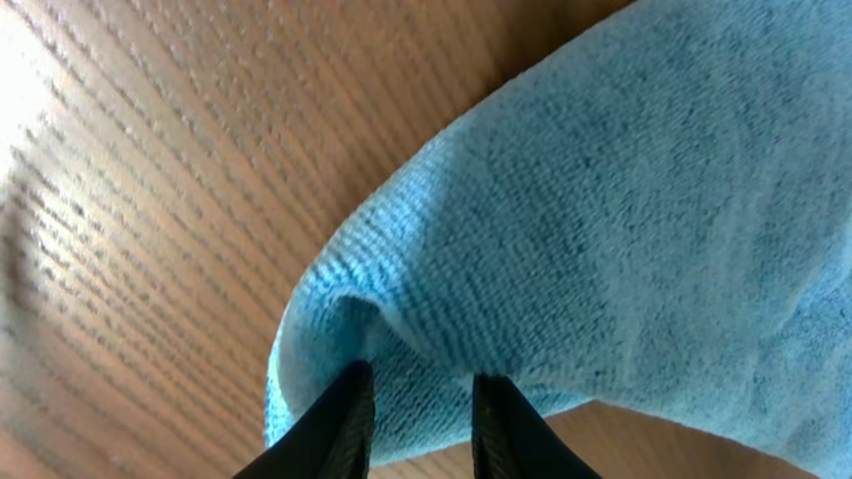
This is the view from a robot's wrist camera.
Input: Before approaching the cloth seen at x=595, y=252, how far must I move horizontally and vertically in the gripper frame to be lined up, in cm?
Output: Move the gripper 3.9 cm to the right and 2.8 cm up.
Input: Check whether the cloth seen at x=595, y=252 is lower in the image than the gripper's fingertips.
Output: No.
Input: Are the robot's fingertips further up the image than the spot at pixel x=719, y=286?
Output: No.
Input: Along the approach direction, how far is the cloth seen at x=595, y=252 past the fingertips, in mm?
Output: Roughly 15 mm.
